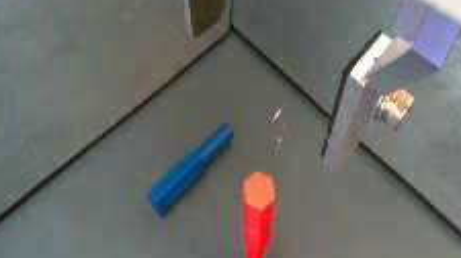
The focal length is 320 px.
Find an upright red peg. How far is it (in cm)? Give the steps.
Location: (259, 224)
Endpoints: (242, 222), (273, 222)
Apparent size = 273 - 242 = 31 px
Actual size ~ 2.2 cm
Depth = focal length * actual size / apparent size = 320 * 2.2 / 31 = 22.7 cm
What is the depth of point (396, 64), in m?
0.098
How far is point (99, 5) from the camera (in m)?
0.344
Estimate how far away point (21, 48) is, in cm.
30.9
